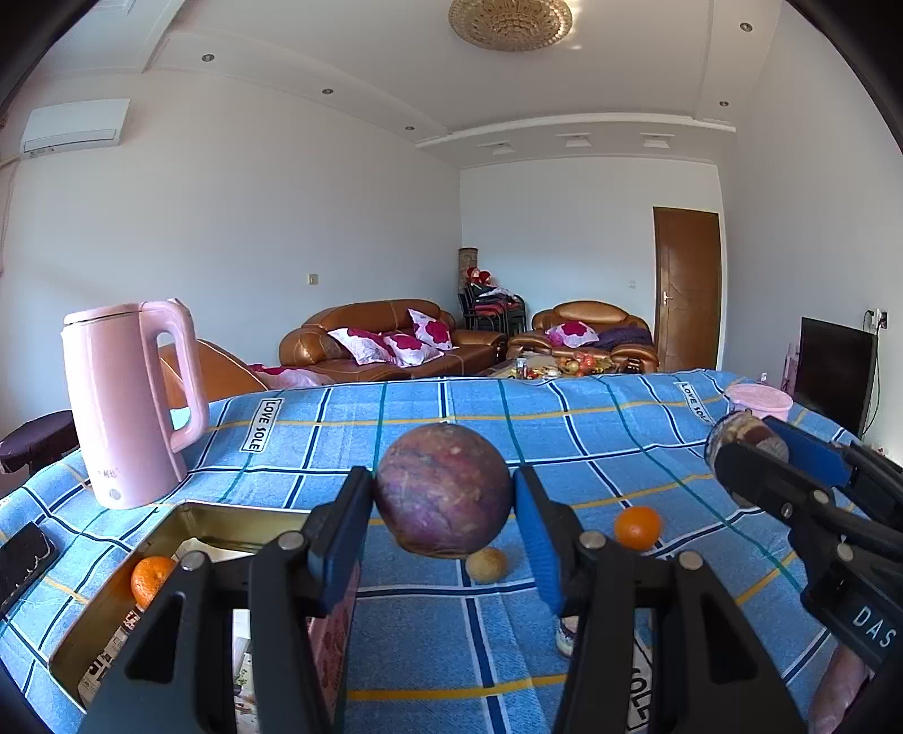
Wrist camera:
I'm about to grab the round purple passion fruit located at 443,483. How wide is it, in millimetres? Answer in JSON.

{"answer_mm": 45}

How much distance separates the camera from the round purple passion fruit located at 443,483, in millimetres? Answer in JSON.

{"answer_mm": 102}

